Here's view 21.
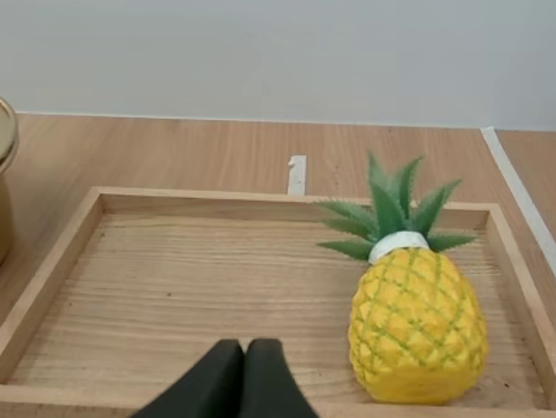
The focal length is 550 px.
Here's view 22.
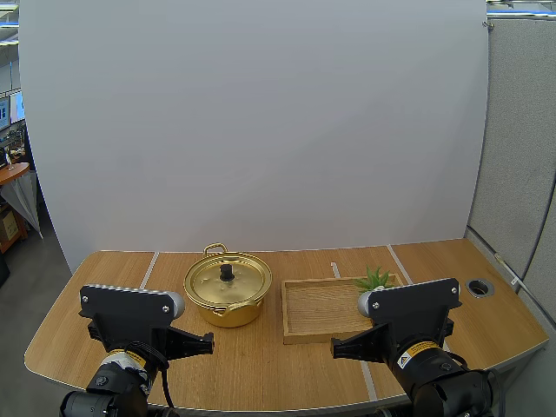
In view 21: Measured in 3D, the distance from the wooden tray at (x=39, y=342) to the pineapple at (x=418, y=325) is 18.2 cm.
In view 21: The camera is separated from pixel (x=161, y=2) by 43.2 cm.
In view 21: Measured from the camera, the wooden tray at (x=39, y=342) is 27.2 cm away.
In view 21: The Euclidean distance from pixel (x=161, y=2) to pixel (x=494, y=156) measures 28.9 cm.
